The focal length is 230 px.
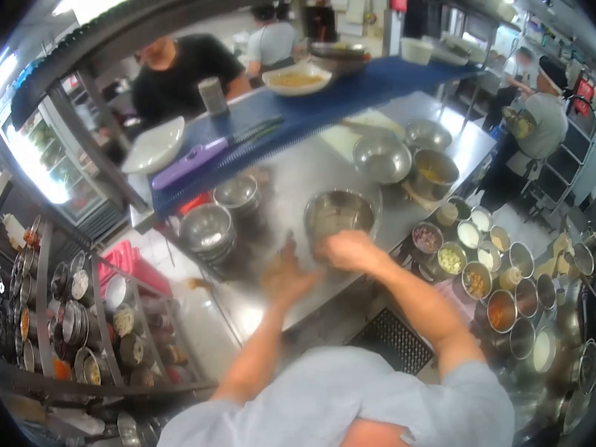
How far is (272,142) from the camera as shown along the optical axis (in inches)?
16.92

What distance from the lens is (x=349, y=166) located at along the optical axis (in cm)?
85.5

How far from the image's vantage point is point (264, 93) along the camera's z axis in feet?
1.69

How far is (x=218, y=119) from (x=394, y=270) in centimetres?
49.0

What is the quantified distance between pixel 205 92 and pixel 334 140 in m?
0.55

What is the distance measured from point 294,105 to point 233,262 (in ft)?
1.84

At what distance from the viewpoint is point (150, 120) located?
67.5 centimetres

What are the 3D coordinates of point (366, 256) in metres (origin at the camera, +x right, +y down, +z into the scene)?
(0.118, 0.056, 0.377)

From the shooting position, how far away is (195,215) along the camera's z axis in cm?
64.2

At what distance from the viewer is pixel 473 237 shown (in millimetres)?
670

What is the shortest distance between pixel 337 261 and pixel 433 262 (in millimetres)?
513

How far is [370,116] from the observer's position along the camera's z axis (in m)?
1.02

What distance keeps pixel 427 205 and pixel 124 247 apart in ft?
5.28

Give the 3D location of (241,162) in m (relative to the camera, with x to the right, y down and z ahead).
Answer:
(-0.109, -0.116, 0.417)

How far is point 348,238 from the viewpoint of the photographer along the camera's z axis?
404 millimetres

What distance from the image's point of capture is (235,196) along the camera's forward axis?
0.78m

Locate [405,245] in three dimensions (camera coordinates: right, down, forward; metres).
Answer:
(0.386, 0.080, 0.756)
